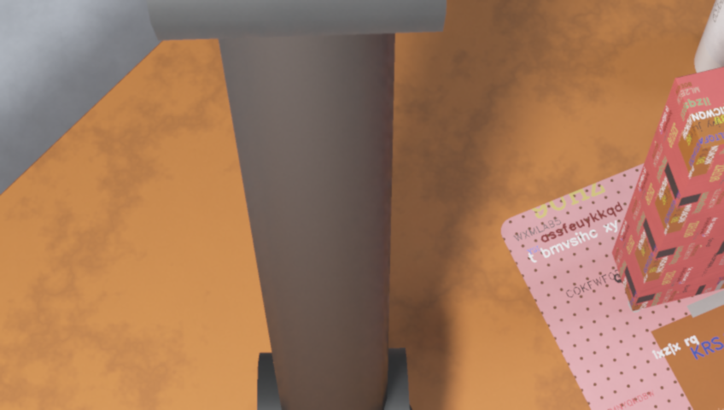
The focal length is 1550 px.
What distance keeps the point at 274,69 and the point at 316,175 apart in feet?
0.292

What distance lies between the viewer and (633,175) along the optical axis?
4.183 ft

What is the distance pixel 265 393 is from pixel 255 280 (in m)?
0.200

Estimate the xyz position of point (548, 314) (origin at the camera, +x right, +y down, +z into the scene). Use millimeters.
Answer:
(148, 87, 1225)

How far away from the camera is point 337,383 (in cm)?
91.9

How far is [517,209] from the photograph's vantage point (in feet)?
4.145

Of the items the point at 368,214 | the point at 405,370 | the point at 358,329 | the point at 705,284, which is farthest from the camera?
the point at 705,284

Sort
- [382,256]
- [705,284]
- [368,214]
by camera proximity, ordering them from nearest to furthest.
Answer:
[368,214] → [382,256] → [705,284]

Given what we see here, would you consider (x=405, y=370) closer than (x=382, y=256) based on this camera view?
No

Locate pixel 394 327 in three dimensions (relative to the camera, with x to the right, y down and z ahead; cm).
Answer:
(2.5, 9.7, 122.2)

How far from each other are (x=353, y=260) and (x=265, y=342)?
0.461 m

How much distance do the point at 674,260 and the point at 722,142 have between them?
0.195 metres

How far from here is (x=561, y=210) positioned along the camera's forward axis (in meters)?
1.262

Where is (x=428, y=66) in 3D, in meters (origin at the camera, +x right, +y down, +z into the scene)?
(0.056, -0.118, 1.319)

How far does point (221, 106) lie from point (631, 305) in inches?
14.88

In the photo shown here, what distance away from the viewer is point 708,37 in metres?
1.267

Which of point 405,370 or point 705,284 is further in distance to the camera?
point 705,284

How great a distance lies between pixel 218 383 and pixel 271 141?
22.79 inches

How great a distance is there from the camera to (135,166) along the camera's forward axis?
4.205 ft

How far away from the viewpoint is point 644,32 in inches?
52.42

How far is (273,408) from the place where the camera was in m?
1.047

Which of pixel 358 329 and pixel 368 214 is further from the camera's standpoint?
pixel 358 329

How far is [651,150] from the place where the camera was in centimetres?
107.1
